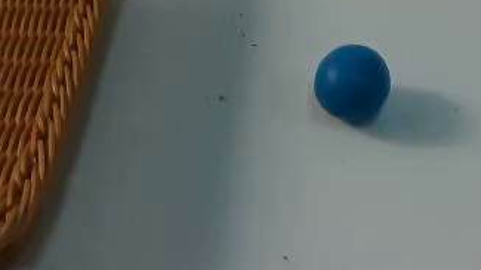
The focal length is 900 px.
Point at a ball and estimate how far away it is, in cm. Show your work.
Pixel: (354, 82)
Edge pixels: (335, 116), (369, 48)
Apparent size = √((369 - 335)² + (116 - 48)²) = 76 px
Real size ≈ 4.2 cm
Distance from the camera = focal length · real size / apparent size = 900 · 4.2 / 76 = 49.7 cm
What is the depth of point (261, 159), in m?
0.51
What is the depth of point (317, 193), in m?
0.49
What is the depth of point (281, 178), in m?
0.50
